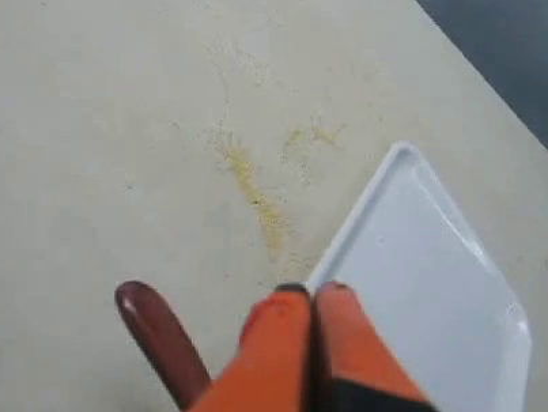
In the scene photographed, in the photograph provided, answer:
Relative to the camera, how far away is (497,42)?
0.769m

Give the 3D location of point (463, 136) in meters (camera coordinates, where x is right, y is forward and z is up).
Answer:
(0.171, 0.597, 0.063)

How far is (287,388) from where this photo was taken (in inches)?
3.31

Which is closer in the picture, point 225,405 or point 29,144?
point 225,405

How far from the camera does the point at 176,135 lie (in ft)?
1.096

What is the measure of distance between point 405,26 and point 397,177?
18.9cm

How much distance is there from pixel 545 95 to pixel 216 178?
60.2cm

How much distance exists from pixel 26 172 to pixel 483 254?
0.359 metres

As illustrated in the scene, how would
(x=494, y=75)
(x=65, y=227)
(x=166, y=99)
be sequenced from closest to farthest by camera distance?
(x=65, y=227) < (x=166, y=99) < (x=494, y=75)

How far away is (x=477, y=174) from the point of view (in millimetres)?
589

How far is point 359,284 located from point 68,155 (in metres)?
0.190

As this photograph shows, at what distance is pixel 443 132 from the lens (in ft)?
1.866

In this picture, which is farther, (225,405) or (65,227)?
(65,227)

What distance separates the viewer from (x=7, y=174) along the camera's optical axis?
0.860ft

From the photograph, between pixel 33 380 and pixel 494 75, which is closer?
pixel 33 380

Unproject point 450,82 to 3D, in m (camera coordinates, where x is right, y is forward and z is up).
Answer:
(0.169, 0.625, 0.118)

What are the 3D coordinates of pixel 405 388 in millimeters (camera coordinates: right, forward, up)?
(16, 84, -22)

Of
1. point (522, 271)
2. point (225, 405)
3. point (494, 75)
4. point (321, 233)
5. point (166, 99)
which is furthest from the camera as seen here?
point (494, 75)

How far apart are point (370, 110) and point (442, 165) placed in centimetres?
9.5

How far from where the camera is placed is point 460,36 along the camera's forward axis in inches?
30.44

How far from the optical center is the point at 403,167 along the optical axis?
1.585 feet

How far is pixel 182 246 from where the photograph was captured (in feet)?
1.023

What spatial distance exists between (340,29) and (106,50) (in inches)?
9.06
